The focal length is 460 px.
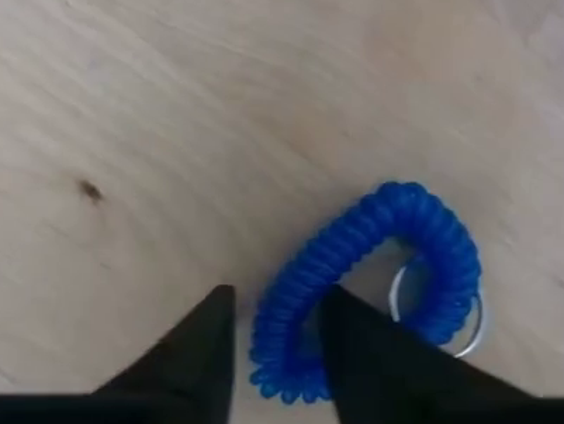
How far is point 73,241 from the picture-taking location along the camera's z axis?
9.2 centimetres

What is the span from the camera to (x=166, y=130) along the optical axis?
0.295ft

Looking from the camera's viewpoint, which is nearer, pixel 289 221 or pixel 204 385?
pixel 204 385

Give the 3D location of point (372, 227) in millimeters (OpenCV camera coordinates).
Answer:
(17, 3, 90)

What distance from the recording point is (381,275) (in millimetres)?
97

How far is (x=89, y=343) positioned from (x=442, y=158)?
0.278 feet

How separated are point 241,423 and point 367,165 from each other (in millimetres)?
64

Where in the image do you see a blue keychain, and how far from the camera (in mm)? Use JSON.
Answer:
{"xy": [370, 279], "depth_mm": 97}

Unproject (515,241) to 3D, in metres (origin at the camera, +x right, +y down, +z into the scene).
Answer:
(0.047, 0.006, 0.099)

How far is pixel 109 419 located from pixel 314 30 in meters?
0.078

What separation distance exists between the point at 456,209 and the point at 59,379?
0.309 ft

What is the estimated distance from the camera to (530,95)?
0.308ft

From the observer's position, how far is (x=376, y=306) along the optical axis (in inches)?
3.85

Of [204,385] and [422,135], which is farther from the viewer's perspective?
[422,135]

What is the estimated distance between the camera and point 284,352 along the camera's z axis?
0.304ft

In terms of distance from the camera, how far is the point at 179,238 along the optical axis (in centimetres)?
9.4

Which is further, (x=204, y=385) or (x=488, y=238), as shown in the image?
(x=488, y=238)

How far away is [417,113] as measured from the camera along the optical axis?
0.304 feet
